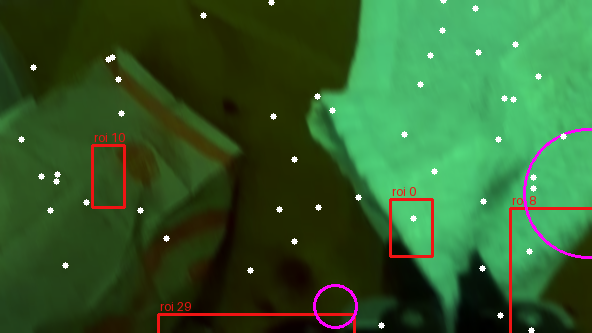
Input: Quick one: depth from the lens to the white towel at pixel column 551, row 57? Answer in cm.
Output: Around 17.8 centimeters
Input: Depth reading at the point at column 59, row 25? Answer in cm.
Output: Around 44.3 centimeters
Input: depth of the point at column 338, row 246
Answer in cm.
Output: Around 40.7 centimeters
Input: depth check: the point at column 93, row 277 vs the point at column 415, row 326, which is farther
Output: The point at column 93, row 277
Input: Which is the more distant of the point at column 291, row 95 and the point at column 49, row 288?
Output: The point at column 291, row 95
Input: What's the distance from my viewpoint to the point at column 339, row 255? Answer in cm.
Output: Around 41.0 centimeters
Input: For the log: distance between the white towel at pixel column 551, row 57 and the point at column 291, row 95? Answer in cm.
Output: Around 20.8 centimeters
